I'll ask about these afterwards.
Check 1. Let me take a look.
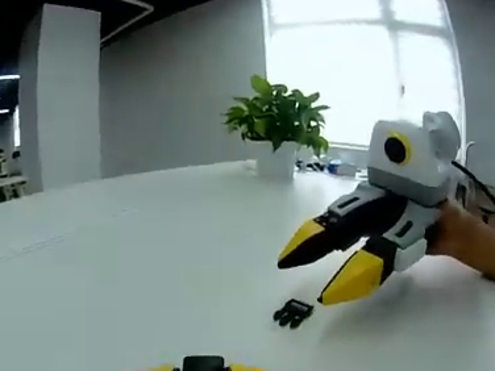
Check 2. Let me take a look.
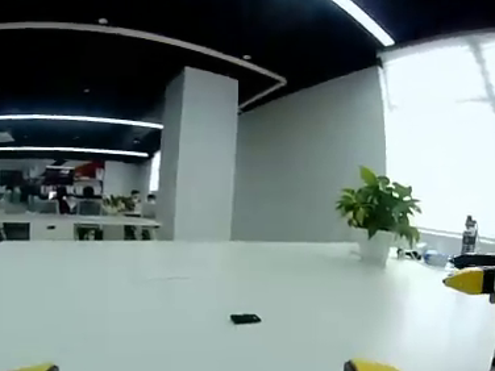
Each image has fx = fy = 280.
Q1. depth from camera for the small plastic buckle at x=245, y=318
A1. 34.9 centimeters.

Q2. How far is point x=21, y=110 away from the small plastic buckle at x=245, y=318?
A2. 534.3 centimeters.

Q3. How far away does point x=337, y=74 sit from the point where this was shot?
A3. 307.9 centimeters.

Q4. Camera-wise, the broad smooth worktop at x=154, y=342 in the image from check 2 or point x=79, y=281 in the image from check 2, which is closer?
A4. The broad smooth worktop at x=154, y=342 in the image from check 2.

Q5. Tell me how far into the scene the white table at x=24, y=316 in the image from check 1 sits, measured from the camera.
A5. 14.2 centimeters.

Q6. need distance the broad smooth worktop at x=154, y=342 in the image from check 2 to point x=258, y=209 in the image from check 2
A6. 361.5 centimeters.

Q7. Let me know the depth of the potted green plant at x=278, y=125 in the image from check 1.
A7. 91.1 centimeters.

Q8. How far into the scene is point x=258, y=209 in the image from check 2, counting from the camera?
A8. 385.1 centimeters.

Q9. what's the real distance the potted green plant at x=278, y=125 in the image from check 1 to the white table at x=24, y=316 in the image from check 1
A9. 86.7 centimeters.

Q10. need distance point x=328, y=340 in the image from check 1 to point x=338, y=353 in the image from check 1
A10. 1.5 centimeters.

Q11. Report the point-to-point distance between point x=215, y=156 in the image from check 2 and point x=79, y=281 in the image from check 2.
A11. 323.1 centimeters.

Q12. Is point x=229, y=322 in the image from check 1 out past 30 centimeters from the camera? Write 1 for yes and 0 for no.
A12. 0

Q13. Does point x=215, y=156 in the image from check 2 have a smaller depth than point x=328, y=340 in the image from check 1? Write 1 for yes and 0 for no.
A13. 0

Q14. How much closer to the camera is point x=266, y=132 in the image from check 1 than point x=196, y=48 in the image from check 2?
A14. 198.5 centimeters.

